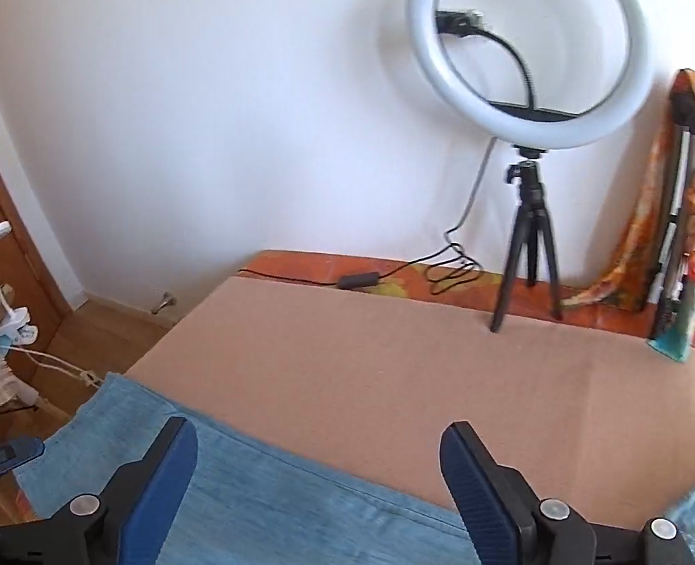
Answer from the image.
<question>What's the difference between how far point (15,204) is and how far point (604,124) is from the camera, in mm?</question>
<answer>870 millimetres.</answer>
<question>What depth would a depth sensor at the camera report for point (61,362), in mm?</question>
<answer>1223 millimetres.</answer>
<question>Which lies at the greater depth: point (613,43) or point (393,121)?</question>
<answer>Point (393,121).</answer>
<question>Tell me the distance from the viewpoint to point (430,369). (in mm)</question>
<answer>464 millimetres.</answer>
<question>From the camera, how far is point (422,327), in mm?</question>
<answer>527 millimetres.</answer>
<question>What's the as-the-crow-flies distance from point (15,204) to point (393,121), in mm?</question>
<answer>1485 millimetres.</answer>
